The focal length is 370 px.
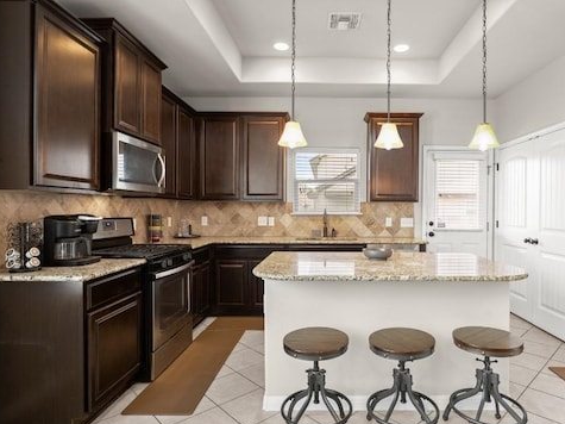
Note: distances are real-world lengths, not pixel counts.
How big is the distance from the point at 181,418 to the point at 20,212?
5.35 ft

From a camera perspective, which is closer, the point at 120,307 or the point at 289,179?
the point at 120,307

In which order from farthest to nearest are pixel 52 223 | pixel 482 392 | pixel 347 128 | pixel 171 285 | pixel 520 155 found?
1. pixel 347 128
2. pixel 520 155
3. pixel 171 285
4. pixel 52 223
5. pixel 482 392

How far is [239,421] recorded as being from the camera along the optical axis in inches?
91.2

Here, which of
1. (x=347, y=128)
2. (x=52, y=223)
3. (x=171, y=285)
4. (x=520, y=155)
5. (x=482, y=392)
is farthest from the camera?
(x=347, y=128)

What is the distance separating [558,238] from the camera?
3.31 meters

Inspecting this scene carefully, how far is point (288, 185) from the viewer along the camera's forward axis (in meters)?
4.85

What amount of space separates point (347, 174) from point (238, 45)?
6.68 feet

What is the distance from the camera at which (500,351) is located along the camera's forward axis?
1.76 m

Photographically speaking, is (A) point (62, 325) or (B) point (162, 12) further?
(B) point (162, 12)

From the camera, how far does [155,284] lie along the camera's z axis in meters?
2.87

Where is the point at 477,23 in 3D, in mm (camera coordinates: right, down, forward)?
(1677, -1622, 2967)

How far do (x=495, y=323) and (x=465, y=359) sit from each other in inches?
11.8

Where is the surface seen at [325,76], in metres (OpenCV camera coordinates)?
(0.50, -1.56, 4.18)

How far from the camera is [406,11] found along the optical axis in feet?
9.91

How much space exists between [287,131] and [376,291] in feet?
4.08

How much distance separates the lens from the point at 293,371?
241 cm

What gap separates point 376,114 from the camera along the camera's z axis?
433 cm

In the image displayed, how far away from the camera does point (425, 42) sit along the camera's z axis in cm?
363

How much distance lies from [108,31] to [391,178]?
10.5ft

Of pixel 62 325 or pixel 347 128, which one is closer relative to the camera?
pixel 62 325

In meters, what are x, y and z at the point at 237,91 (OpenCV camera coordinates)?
(-0.55, -1.51, 4.61)

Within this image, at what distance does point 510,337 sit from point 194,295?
2865 mm
